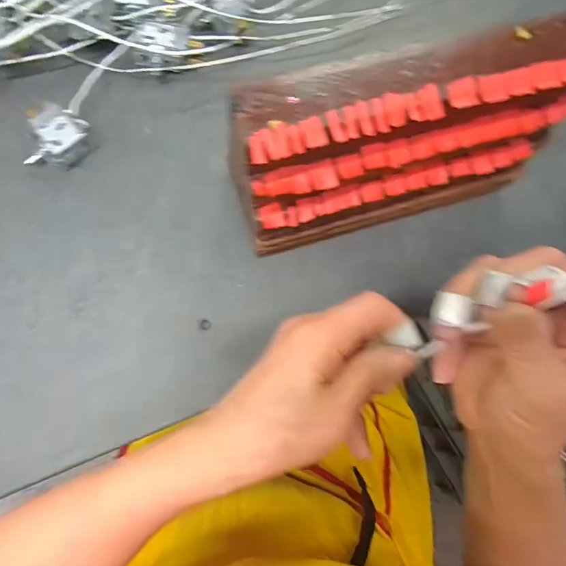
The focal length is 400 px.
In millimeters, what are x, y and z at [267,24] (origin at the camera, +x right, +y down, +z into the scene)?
(-14, -242, 361)

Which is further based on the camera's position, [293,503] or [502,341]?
[293,503]

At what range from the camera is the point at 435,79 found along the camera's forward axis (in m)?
0.228

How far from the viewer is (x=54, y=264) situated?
333mm

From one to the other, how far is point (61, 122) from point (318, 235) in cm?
24.3

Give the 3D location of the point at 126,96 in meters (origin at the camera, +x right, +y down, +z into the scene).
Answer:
(-0.148, -0.177, 0.368)

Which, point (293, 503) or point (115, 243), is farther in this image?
point (293, 503)

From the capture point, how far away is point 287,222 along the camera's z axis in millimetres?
282

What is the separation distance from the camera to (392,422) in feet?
1.716

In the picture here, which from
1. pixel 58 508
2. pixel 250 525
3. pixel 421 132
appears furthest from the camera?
pixel 250 525

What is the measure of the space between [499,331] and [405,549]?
0.348 m

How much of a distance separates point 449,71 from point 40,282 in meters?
0.336

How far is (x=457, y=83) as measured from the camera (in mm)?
227

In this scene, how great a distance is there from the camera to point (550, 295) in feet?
0.563

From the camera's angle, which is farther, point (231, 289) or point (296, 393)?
point (231, 289)

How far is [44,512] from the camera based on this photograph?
219 mm

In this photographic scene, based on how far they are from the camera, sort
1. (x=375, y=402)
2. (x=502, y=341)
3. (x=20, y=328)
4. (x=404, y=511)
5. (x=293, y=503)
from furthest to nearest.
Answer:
(x=375, y=402)
(x=404, y=511)
(x=293, y=503)
(x=20, y=328)
(x=502, y=341)

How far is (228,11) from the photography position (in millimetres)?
372

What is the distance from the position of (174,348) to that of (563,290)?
265 mm

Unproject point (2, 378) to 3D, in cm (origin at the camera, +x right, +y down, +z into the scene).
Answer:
(-22.0, 7.4, 31.5)

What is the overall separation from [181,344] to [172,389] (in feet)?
0.115

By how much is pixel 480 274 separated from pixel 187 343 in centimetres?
22.6

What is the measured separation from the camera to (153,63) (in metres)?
0.365
